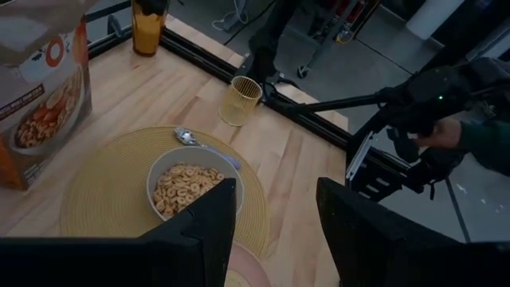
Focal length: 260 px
I'm the arm. In my wrist camera, how far is the cereal box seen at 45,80 above or below where I'm pointing? Reply in plain English. -> From the hand camera's perspective, the cereal box is offset from the gripper centerline by 2.3 centimeters up.
State whether the cereal box appears left or right of the gripper. Reply in plain English. -> Relative to the gripper, the cereal box is on the left.
What movement along the gripper's own three axes takes its tips to the pink plate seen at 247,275? Reply in plain English. -> Expressed in the hand's own frame, the displacement to the pink plate is 2.8 centimeters to the left, 31.6 centimeters down and 25.3 centimeters forward.
How far past the fingertips, in the pointing direction, is the bowl seen at 195,155? Reply in plain English. -> In the pointing direction, the distance still to close between the jaws and the bowl seen at 195,155 is 37.6 centimeters.
Relative to the hand, does the bowl seen at 195,155 fall on the left or right? Reply in plain English. -> The bowl seen at 195,155 lies to the gripper's left.
